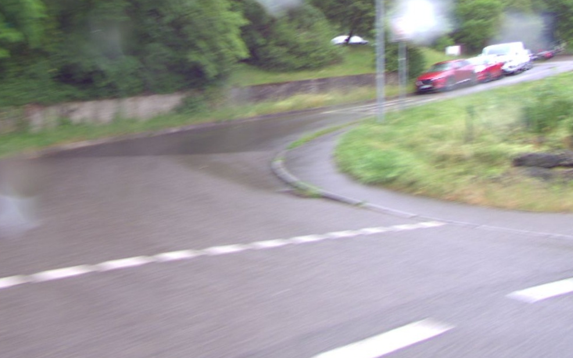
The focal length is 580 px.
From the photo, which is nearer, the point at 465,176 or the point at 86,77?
the point at 465,176

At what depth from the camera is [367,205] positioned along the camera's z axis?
10.9 metres

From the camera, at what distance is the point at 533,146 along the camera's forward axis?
509 inches

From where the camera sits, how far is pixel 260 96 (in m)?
27.9

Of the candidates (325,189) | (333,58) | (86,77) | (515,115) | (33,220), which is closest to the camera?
(33,220)

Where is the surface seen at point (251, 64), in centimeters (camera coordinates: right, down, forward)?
(-187, -592, 3103)

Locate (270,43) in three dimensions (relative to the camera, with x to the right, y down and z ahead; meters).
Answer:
(-0.87, -6.87, 30.34)

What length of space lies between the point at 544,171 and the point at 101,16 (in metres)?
14.9

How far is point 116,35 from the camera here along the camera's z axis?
73.6 ft

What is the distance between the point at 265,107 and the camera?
26.2 metres

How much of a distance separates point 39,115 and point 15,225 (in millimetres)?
11827

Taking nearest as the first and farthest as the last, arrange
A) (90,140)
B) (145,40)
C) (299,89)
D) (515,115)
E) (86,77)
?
(515,115) → (90,140) → (86,77) → (145,40) → (299,89)

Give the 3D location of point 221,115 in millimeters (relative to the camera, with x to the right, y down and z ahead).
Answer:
(-2758, -2585, 24269)

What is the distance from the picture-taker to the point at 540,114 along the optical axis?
552 inches

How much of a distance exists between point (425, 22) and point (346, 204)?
25.5 meters

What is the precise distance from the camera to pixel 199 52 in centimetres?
2345

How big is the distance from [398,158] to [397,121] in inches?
176

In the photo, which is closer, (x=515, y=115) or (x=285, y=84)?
(x=515, y=115)

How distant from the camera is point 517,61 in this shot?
38.4 meters

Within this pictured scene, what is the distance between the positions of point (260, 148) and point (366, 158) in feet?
14.3

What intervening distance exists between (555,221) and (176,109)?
16400 millimetres

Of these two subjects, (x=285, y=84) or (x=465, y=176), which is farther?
(x=285, y=84)

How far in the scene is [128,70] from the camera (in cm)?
2151
